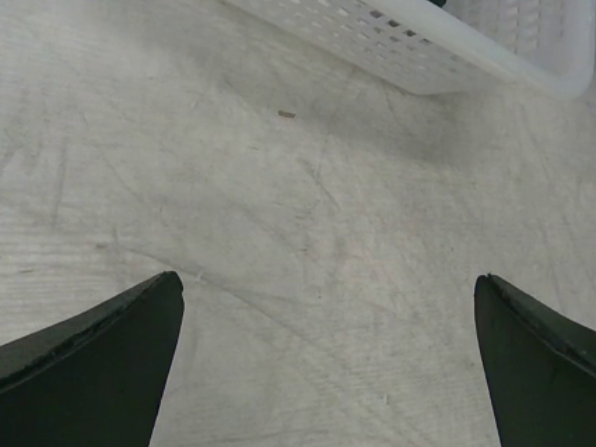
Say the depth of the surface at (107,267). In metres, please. About 0.252 metres from the camera.
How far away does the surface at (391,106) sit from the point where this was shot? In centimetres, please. Estimated at 35.1 centimetres.
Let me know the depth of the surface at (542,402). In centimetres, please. 9.7 centimetres from the camera.
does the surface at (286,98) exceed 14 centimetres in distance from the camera yes
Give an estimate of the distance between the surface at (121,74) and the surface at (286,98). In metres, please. Approximately 0.089 metres.
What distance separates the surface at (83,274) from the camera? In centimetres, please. Roughly 24.7 centimetres.
